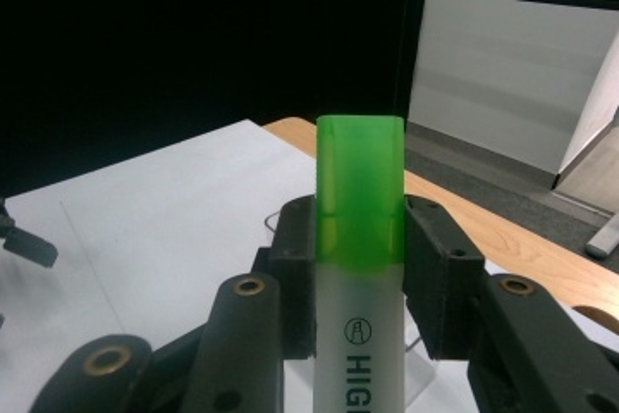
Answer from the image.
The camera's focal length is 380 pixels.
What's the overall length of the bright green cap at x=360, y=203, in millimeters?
39 mm.
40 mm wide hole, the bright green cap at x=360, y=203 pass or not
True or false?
True.
